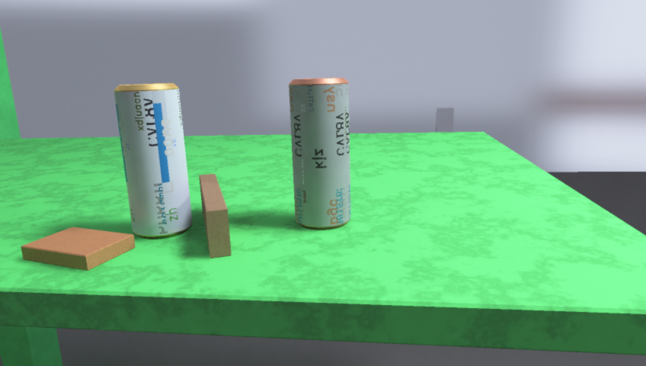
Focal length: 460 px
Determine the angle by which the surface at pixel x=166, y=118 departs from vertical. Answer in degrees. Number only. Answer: 0
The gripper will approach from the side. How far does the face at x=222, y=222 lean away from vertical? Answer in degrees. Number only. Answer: 0
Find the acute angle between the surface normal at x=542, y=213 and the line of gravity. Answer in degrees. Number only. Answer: 0
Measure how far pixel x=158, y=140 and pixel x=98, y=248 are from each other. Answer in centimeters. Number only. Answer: 9.8
